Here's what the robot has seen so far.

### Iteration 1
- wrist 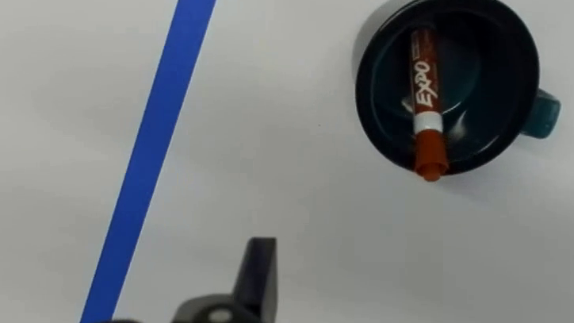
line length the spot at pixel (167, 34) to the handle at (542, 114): 25.2 cm
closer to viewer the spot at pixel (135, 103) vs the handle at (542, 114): the handle at (542, 114)

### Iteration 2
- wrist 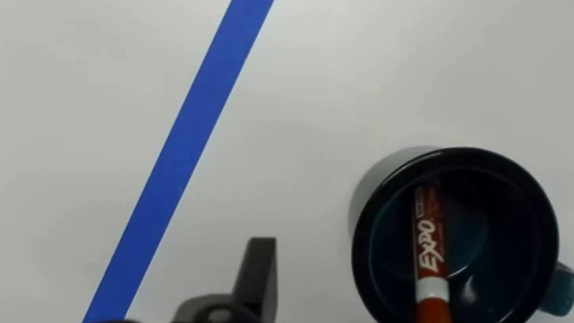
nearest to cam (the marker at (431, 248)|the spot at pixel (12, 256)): the marker at (431, 248)
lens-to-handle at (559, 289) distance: 29.9 cm
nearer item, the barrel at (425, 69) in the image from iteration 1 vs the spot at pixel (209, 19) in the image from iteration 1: the barrel at (425, 69) in the image from iteration 1

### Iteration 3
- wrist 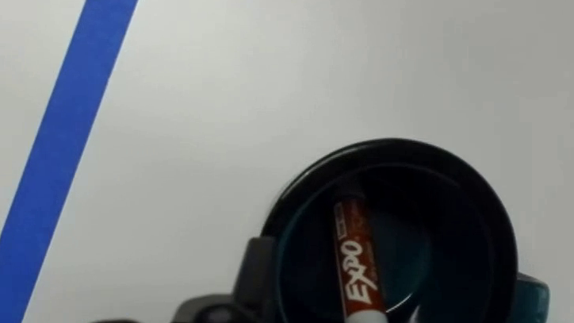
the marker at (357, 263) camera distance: 24.2 cm
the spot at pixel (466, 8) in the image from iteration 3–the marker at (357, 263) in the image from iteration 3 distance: 15.6 cm
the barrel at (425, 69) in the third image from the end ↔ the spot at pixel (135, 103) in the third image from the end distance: 20.8 cm
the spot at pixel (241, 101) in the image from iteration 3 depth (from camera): 30.4 cm
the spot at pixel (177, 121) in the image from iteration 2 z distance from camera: 37.3 cm
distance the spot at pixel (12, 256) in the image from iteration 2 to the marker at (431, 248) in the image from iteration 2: 26.8 cm
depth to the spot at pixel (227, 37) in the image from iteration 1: 41.0 cm
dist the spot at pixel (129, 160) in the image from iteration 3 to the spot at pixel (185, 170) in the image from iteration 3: 2.8 cm
